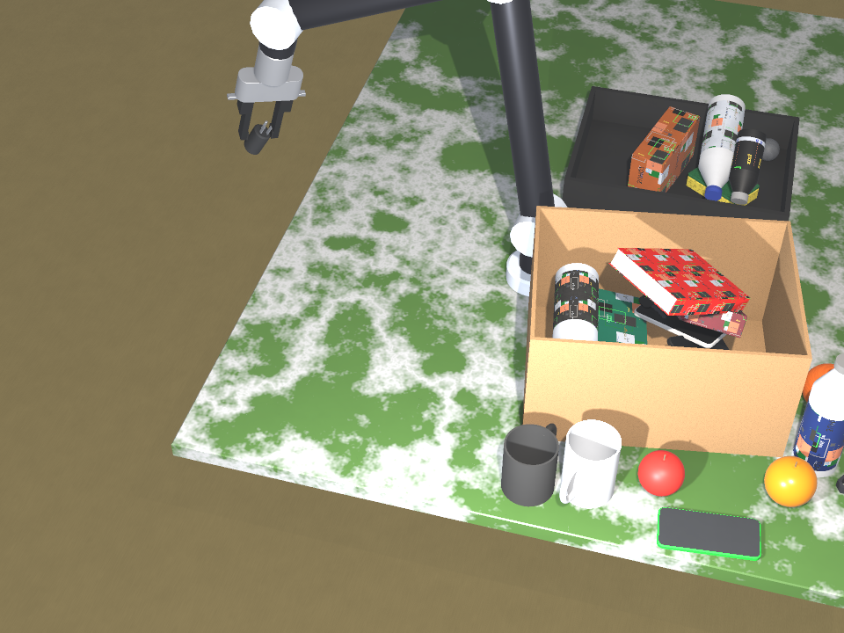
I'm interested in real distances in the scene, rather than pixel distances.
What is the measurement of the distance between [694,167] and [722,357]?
0.733 m

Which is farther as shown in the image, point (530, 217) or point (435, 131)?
point (435, 131)

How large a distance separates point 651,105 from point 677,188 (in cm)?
19.9

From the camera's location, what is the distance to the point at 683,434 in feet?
6.693

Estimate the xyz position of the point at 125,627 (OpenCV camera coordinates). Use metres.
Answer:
(-0.563, 0.590, 2.542)

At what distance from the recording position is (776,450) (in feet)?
6.713

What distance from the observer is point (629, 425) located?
2.036 m

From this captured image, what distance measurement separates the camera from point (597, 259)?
2.200 m

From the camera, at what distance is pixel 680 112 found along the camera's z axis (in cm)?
252.2

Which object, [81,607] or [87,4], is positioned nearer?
[81,607]

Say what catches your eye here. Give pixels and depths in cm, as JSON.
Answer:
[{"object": "box", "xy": [665, 151], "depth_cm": 243.6}, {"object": "phone", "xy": [709, 534], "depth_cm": 194.3}]

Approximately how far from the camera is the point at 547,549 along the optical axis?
2673 mm

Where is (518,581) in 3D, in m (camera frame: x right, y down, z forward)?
(0.188, 0.518, 2.618)

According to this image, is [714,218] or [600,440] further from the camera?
[714,218]

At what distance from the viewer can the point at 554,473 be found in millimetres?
1965

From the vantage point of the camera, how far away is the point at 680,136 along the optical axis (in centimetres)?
246.8

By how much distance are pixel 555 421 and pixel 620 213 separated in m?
0.352

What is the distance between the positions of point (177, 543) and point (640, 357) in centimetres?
116.7
